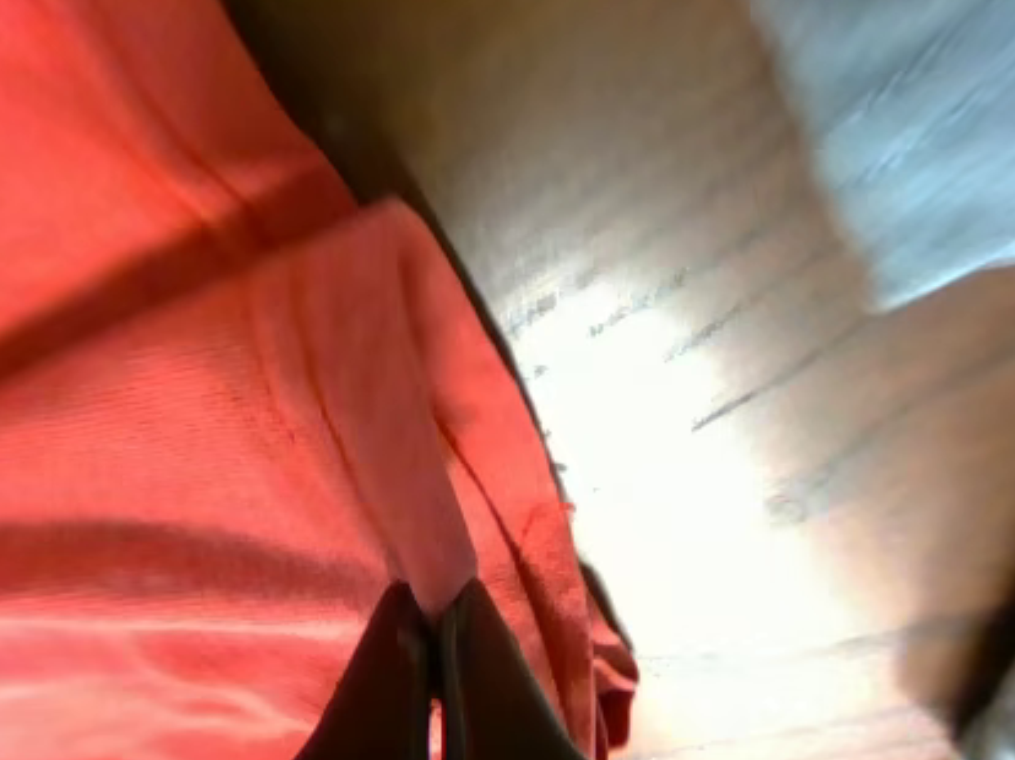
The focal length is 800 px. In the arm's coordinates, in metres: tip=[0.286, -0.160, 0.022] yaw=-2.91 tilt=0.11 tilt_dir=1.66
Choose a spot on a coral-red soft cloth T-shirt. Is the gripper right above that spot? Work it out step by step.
Coral-red soft cloth T-shirt: pixel (89, 405)
Going straight down, the gripper lands at: (432, 482)
Gap right in the picture: about -0.051 m
Gap up in the picture: about 0.012 m
Picture right, in the arm's axes = (cos(yaw), sin(yaw)) = (cos(-2.91), sin(-2.91)) = (-0.973, -0.230)
Picture up, in the arm's axes = (-sin(yaw), cos(yaw)) = (0.230, -0.973)
Move = gap right * picture right + gap up * picture up = -0.051 * (-0.973, -0.230) + 0.012 * (0.230, -0.973) = (0.052, 0.000) m
Goal = tip + move = (0.286, -0.160) + (0.052, 0.000) = (0.338, -0.160) m
Distance to move = sqrt(0.052^2 + 0.000^2) = 0.052 m
Lined up (within 0.02 m)? 0.052 >= 0.02, so no
